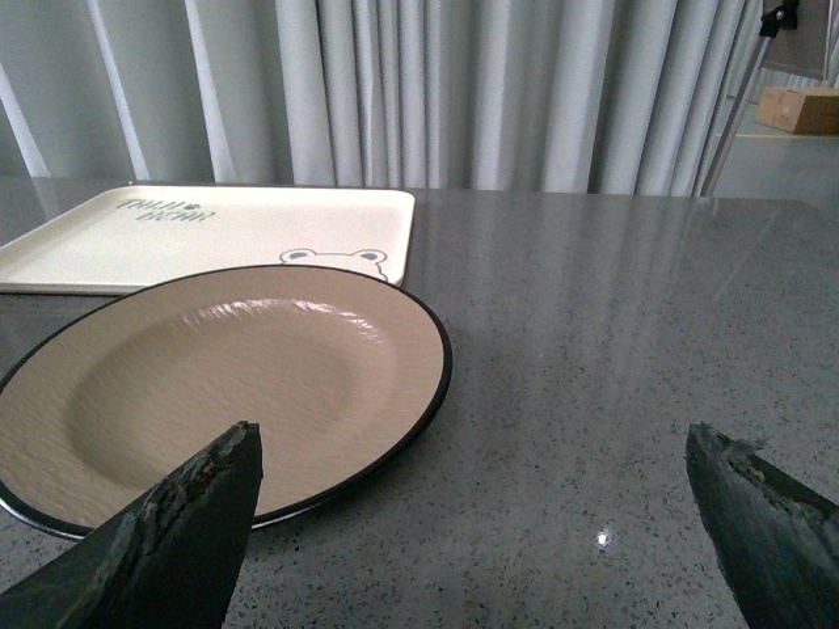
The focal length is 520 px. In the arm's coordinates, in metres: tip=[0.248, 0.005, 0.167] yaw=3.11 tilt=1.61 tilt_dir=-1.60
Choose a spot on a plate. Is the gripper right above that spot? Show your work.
Plate: pixel (197, 379)
Spot straight below the gripper: below the image
Gap right in the image ~ -0.144 m
Gap up in the image ~ 0.176 m
Image right, in the arm's axes = (cos(yaw), sin(yaw)) = (cos(3.11), sin(3.11)) = (-1.000, 0.032)
Image up, in the arm's axes = (-sin(yaw), cos(yaw)) = (-0.032, -1.000)
Move = gap right * image right + gap up * image up = -0.144 * (-1.000, 0.032) + 0.176 * (-0.032, -1.000) = (0.138, -0.181) m
Target = tip + move = (0.248, 0.005) + (0.138, -0.181) = (0.386, -0.176) m
Length of the move = sqrt(0.138**2 + (-0.181)**2) = 0.228 m
Lined up (within 0.02 m)? 0.228 >= 0.02, so no
